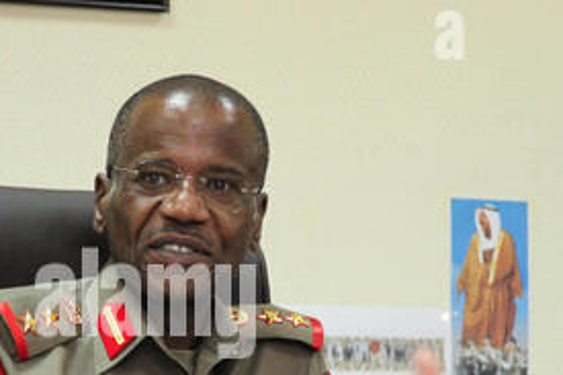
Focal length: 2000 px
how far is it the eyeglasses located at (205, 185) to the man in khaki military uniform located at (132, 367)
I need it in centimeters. about 21.3cm
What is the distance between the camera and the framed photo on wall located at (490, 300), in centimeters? about 262.3cm
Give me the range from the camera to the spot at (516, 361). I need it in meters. about 2.631m
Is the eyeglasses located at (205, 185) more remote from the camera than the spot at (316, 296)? nope
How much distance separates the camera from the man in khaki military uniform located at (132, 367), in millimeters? about 2029mm
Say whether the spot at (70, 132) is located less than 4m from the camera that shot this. yep
